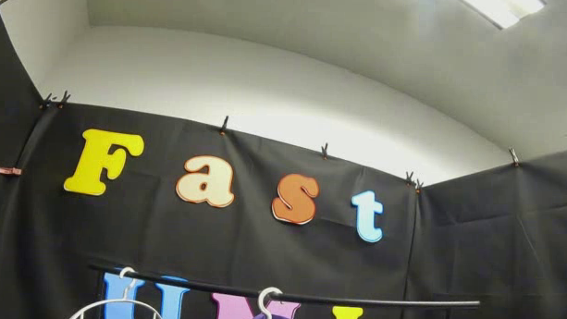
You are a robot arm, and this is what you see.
> What's the camera depth reading for the spot at (105,35) in m? Leave out the unit.
1.92
> From this vantage point, how far off is the spot at (191,44) in m? Leave out the unit.
2.08
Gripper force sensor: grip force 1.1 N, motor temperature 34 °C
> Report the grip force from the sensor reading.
1.1 N
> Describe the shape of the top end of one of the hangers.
It is curved round into a hook.
> What distance is the black rail at (326,300) from the camera at in m? Leave out the unit.
0.47
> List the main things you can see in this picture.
There are colourful letters, a black cloth, clips, a dark rail, hangers, a pale wall and ceiling, and a light.
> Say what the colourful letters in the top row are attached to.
A black cloth backdrop
